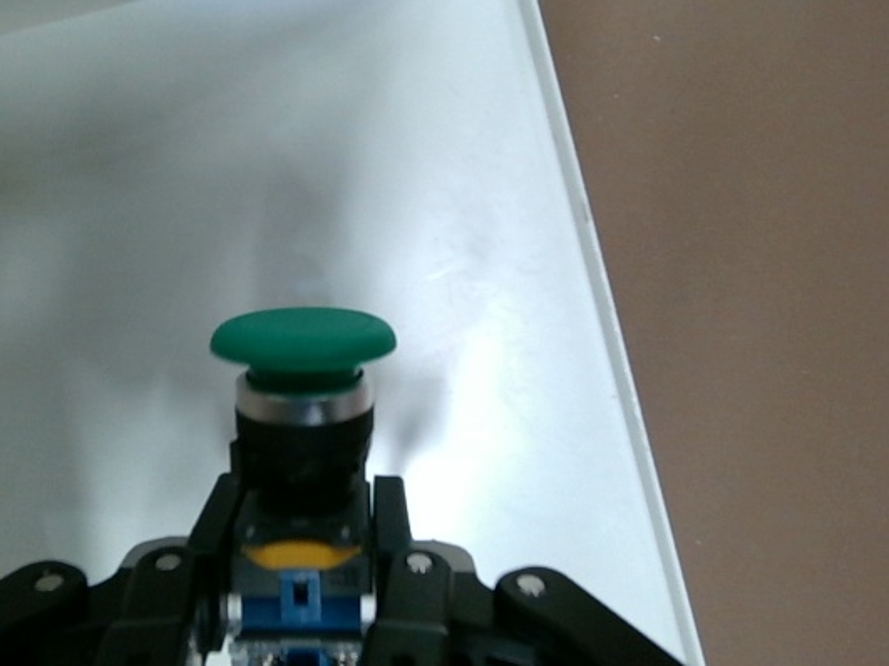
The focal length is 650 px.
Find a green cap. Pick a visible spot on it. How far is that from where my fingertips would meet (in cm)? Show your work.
Where the fingertips would meet: pixel (314, 516), depth ≈ 16.4 cm
Green cap: pixel (307, 348), depth ≈ 13.6 cm
Ahead = object depth − fingertip depth = 13.6 − 16.4 = -2.8 cm
Right of the fingertips ≈ 0.0 cm
Down from the fingertips ≈ -4.5 cm
Total distance = √(ahead² + right² + down²) = √((-2.8)² + 0.0² + (-4.5)²) = 5.3 cm
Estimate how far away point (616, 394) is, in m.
0.227
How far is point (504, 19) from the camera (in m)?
0.220
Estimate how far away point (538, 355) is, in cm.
22.2
